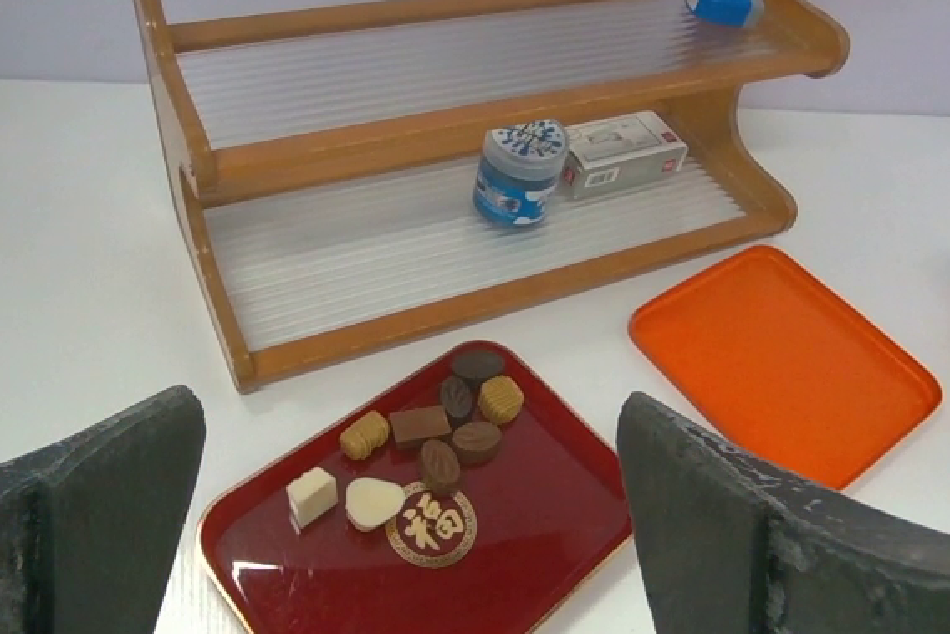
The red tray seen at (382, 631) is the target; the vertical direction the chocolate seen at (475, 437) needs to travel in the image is down.
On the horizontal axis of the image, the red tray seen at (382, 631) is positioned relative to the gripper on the left.
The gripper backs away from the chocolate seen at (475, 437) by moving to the left.
